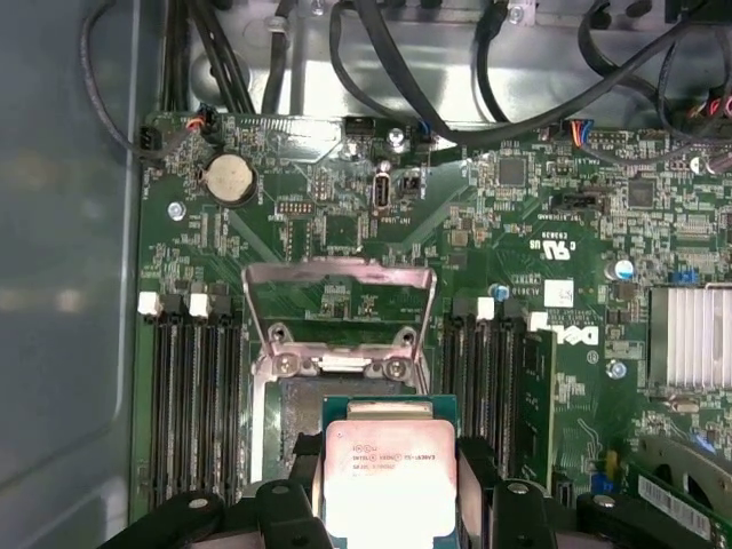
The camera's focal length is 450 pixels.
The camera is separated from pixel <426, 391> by 18.9 cm.
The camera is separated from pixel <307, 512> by 9.4 cm.
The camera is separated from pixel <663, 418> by 20.0 cm.
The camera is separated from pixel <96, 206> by 17.3 cm.
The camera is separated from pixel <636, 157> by 20.2 cm.
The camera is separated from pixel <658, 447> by 16.7 cm.
